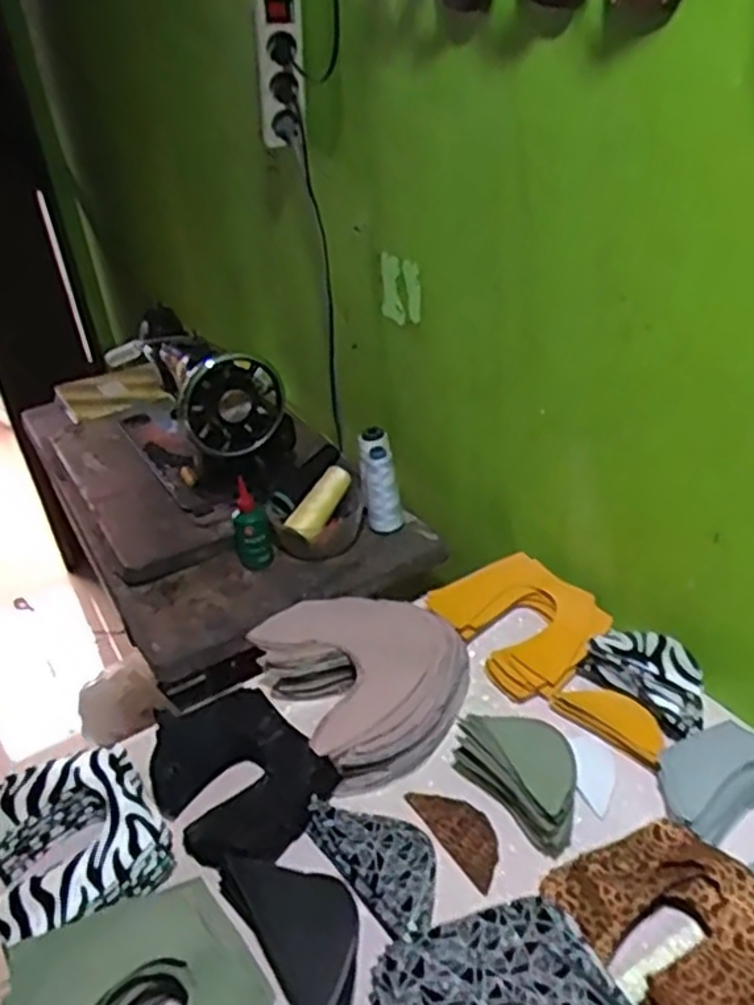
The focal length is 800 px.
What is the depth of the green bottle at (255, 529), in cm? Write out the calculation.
Opposite edges: (240, 476), (252, 571)
Real span: about 11.9 cm
Span in pixels = sqrt((252 - 240)^2 + (571 - 476)^2) = 96 px
Depth = focal length * real span / span in pixels = 800 * 11.9 / 96 = 99.2 cm
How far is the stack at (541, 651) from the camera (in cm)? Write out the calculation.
Opposite edges: (459, 578), (557, 692)
Real span: about 15.6 cm
Span in pixels = sqrt((557 - 459)^2 + (692 - 578)^2) = 150 px
Depth = focal length * real span / span in pixels = 800 * 15.6 / 150 = 83.2 cm
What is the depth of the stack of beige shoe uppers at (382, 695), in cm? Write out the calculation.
Opposite edges: (304, 601), (404, 776)
Real span: about 19.5 cm
Span in pixels = sqrt((404 - 304)^2 + (776 - 601)^2) = 202 px
Depth = focal length * real span / span in pixels = 800 * 19.5 / 202 = 77.2 cm
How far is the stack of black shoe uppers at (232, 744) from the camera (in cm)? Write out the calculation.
Opposite edges: (160, 716), (287, 847)
Real span: about 16.1 cm
Span in pixels = sqrt((287 - 160)^2 + (847 - 716)^2) = 182 px
Depth = focal length * real span / span in pixels = 800 * 16.1 / 182 = 70.8 cm
